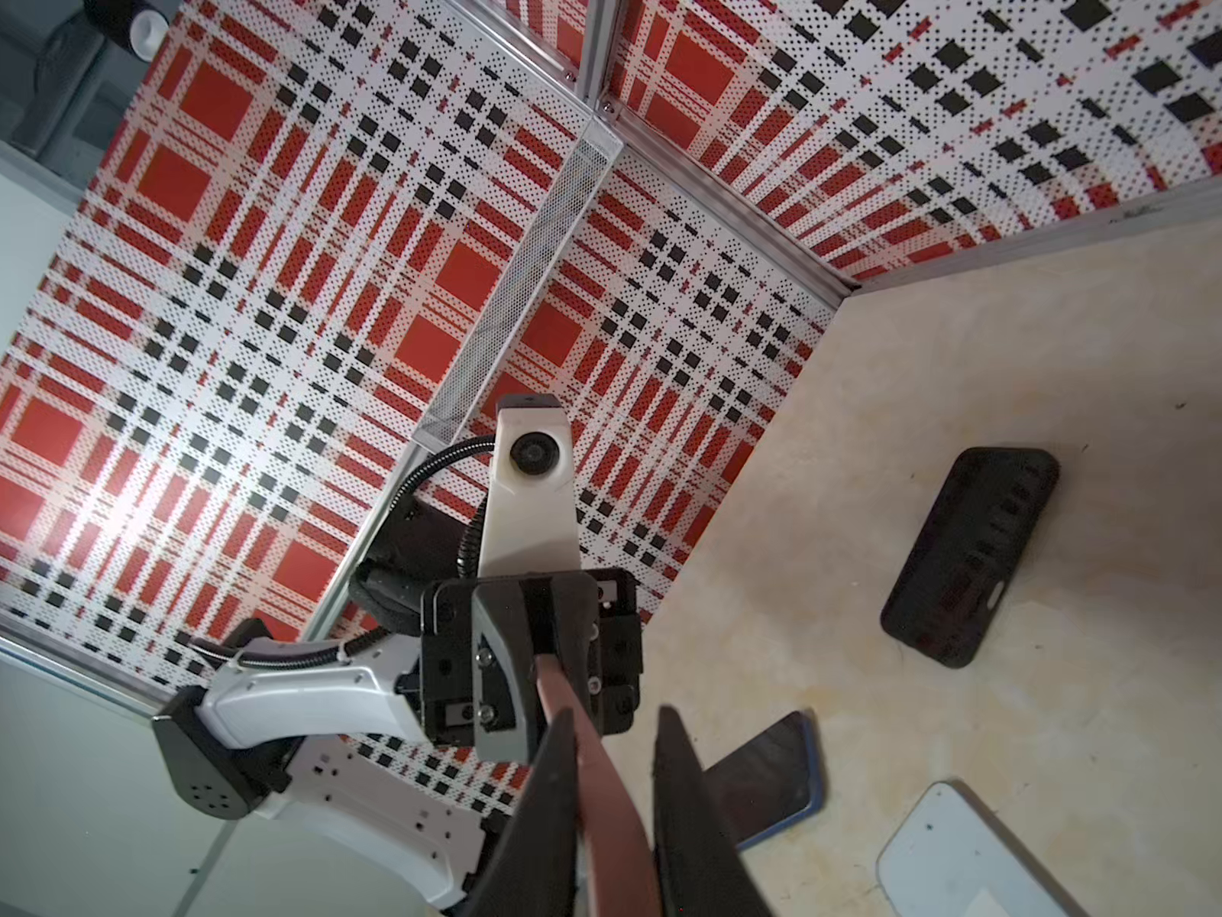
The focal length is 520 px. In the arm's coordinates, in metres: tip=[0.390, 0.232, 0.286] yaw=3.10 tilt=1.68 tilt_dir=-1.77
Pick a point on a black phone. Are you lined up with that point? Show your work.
Black phone: at (762, 781)
Going straight down, the gripper lands: below the image
Offset right in the image ≈ -0.153 m
Offset up in the image ≈ 0.255 m
Image right, in the arm's axes = (cos(yaw), sin(yaw)) = (cos(3.10), sin(3.10)) = (-0.999, 0.042)
Image up, in the arm's axes = (-sin(yaw), cos(yaw)) = (-0.042, -0.999)
Move = offset right × image right + offset up × image up = -0.153 × (-0.999, 0.042) + 0.255 × (-0.042, -0.999) = (0.142, -0.261) m
Target = tip + move = (0.390, 0.232) + (0.142, -0.261) = (0.532, -0.029) m
Length of the move = √(0.142² + (-0.261)²) = 0.297 m
Lined up (within 0.02 m)? 0.297 ≥ 0.02, so no
